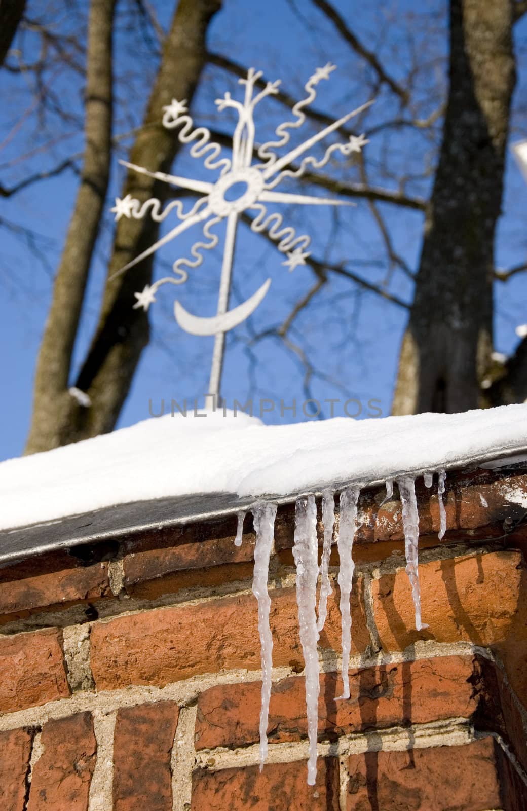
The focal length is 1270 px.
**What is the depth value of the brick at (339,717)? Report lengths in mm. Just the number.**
1192

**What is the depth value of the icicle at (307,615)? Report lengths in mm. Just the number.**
1202

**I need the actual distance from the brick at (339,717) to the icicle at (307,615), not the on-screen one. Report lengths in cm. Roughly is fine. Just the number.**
10

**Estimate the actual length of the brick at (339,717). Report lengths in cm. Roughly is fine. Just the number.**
26

